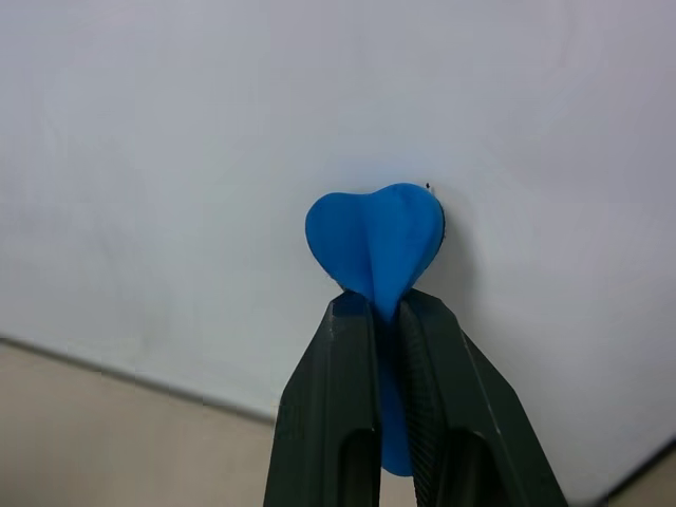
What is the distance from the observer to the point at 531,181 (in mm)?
96

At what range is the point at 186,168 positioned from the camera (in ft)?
0.39

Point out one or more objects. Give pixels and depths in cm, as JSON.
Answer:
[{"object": "blue eraser", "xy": [377, 240], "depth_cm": 9.6}]

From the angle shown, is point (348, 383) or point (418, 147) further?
point (418, 147)

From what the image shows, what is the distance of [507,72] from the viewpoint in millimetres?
87

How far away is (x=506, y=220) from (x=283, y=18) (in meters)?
0.07

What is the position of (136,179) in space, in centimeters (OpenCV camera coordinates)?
(-6.0, -2.3, 12.7)

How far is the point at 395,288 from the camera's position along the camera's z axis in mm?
92

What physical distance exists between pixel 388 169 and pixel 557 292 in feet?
0.18

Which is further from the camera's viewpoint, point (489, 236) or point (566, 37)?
point (489, 236)

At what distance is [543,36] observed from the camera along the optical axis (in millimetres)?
82

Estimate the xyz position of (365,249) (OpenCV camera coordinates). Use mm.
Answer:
(8, -1, 96)

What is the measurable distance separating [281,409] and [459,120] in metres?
0.07

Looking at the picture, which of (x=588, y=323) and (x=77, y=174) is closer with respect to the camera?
(x=588, y=323)

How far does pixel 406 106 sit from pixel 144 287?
0.11 m

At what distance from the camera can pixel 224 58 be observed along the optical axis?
3.91 inches

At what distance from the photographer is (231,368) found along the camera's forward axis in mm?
162

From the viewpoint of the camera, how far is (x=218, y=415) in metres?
0.18
